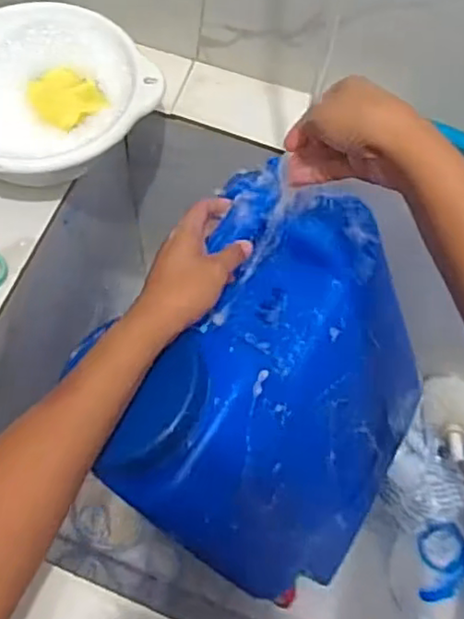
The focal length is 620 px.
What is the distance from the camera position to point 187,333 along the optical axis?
515 millimetres

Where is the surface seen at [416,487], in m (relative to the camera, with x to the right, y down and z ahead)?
(0.244, 0.227, 0.946)

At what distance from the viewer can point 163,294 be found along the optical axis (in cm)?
45.7

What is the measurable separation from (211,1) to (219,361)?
357 millimetres

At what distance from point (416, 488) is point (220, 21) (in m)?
0.68

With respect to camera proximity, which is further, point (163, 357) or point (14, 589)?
point (163, 357)

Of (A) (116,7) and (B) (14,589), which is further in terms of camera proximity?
(A) (116,7)

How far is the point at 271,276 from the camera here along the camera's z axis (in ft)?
1.89

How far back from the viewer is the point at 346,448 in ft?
2.10

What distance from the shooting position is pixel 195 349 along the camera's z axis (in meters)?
0.51

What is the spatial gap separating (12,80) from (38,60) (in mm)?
32

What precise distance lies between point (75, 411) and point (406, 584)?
0.66 meters

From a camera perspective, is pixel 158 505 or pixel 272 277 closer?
pixel 158 505

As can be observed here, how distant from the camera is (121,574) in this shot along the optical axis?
2.786 feet

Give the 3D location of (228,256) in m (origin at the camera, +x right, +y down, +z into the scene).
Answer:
(-0.004, -0.045, 0.503)

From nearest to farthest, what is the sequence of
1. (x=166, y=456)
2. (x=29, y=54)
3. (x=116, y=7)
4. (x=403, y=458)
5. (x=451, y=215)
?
(x=451, y=215), (x=166, y=456), (x=29, y=54), (x=116, y=7), (x=403, y=458)

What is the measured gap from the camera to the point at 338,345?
22.20 inches

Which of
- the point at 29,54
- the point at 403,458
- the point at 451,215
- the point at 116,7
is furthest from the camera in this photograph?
the point at 403,458

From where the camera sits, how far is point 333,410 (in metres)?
0.59

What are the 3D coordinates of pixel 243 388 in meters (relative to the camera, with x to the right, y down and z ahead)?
(0.007, 0.056, 0.502)

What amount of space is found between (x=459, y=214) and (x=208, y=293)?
0.646 ft

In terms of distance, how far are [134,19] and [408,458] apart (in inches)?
27.69

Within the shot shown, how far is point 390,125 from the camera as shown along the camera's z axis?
36.7 centimetres
